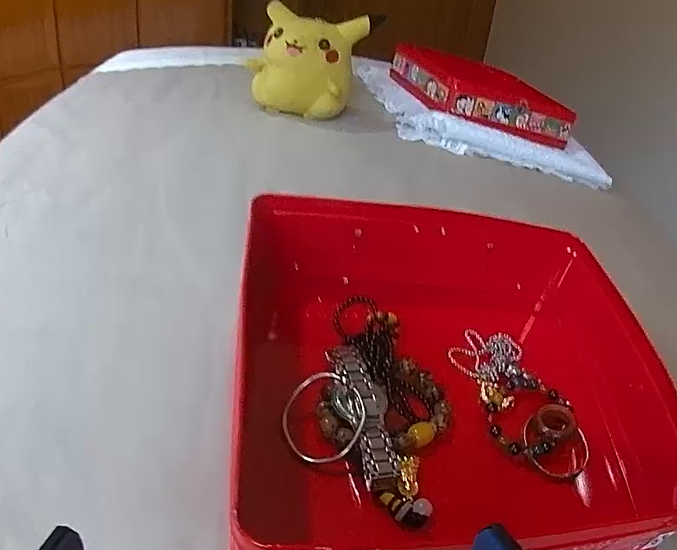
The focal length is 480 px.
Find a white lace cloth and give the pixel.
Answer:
[513,148]

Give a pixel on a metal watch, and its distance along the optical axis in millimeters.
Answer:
(369, 412), 246 millimeters

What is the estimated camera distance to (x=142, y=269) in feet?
1.11

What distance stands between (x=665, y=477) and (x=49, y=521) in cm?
34.5

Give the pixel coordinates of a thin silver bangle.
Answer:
[316, 418]

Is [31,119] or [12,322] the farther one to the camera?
[31,119]

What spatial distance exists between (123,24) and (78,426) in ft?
6.67

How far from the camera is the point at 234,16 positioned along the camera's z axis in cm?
185.0

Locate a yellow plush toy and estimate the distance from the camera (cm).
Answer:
[305,64], 56.6 cm

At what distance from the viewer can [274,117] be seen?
0.62 m

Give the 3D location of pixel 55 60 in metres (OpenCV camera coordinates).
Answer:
(-1.177, -1.040, 1.737)

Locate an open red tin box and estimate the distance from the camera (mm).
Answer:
(269,328), 309 mm

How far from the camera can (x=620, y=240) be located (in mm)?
540

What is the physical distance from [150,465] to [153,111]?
21.16 inches

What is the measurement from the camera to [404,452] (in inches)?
9.70

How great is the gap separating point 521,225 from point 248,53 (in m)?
0.82

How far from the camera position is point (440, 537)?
213mm

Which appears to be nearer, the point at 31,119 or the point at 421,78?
the point at 31,119

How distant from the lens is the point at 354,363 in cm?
27.3

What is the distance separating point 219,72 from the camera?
803 mm

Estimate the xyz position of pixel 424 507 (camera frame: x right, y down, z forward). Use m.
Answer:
(0.046, 0.113, 0.218)

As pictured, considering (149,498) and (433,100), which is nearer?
(149,498)
